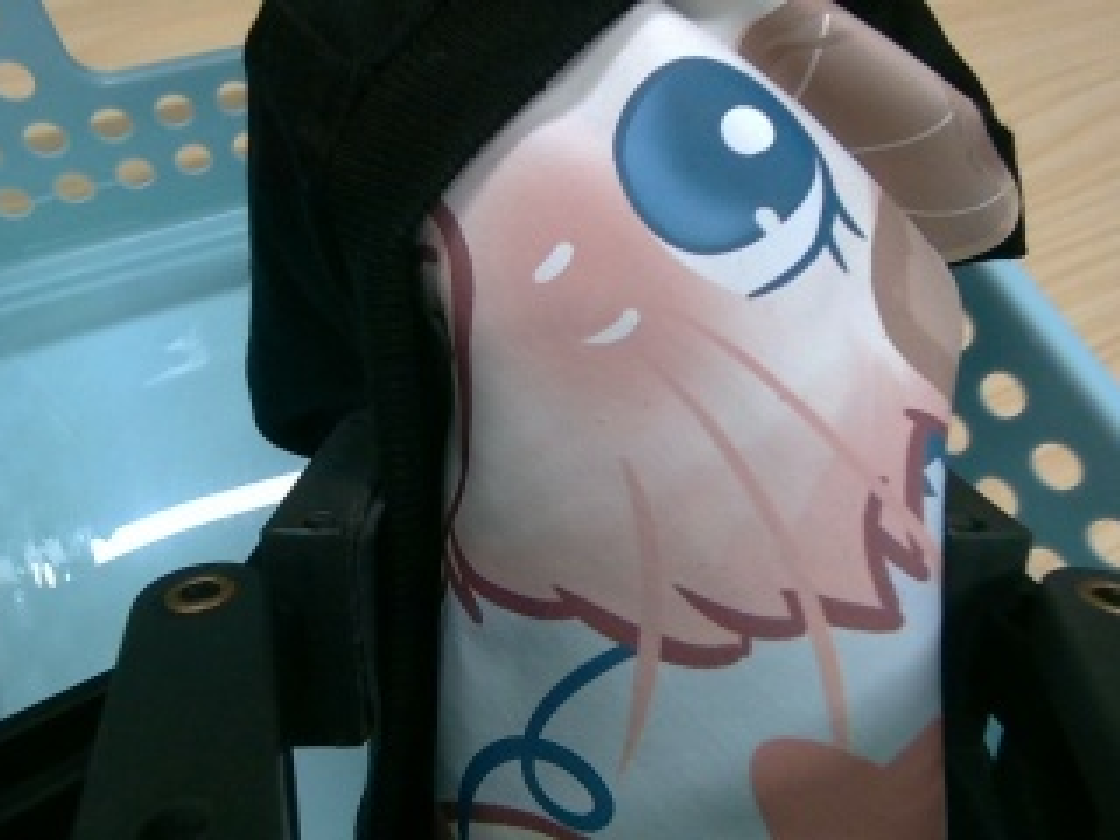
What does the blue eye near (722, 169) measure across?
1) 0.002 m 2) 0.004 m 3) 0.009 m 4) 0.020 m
4
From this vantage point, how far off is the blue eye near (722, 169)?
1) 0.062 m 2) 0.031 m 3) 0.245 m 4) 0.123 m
1
